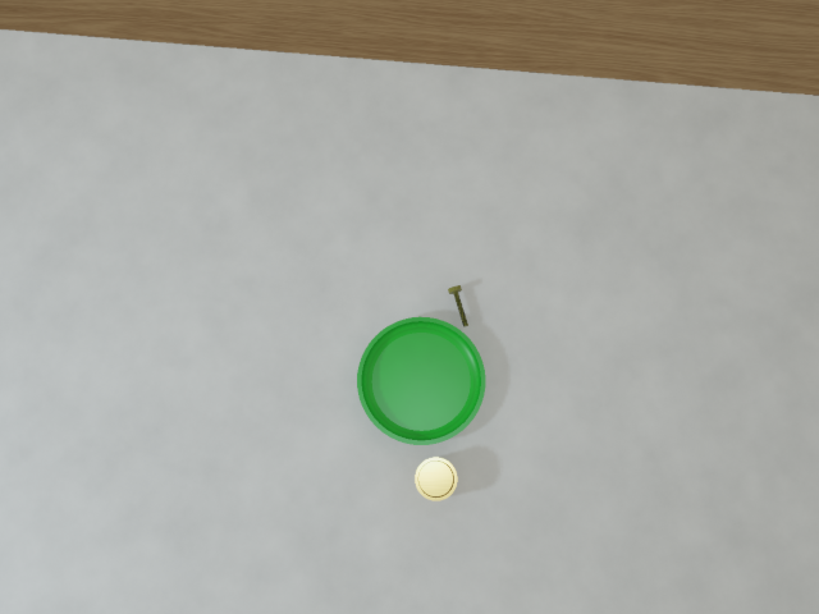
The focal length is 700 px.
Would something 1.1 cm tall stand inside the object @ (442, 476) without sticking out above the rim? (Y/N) Y
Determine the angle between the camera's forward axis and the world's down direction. About 13 deg
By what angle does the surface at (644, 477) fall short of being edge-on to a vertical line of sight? About 90 deg
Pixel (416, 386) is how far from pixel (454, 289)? About 11.0 cm
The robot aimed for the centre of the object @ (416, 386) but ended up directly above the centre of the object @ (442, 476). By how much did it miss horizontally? About 10.0 cm
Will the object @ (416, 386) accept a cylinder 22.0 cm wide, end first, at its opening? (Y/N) N
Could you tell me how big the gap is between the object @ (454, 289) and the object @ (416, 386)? About 0.7 cm
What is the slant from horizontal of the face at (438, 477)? About 0 deg
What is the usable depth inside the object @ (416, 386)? About 1.0 cm
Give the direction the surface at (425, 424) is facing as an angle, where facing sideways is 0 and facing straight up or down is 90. About 89 deg
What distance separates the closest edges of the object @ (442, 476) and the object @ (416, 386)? About 1.3 cm
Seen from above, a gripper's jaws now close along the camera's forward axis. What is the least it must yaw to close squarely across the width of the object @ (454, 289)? About 74 deg
